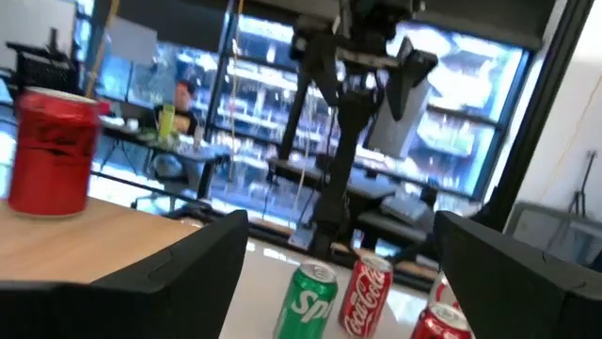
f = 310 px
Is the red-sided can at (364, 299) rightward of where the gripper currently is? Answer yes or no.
yes
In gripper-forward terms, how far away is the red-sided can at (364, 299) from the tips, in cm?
27.9 cm
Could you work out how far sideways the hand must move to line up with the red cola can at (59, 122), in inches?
left by 9.2 in
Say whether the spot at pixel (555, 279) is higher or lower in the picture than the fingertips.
lower
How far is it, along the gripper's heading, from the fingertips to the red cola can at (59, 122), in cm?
17.7 cm
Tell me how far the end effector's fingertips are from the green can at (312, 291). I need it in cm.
30.0 cm
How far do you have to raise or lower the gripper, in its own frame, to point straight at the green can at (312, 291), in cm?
down by 21.4 cm
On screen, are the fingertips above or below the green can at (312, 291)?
above
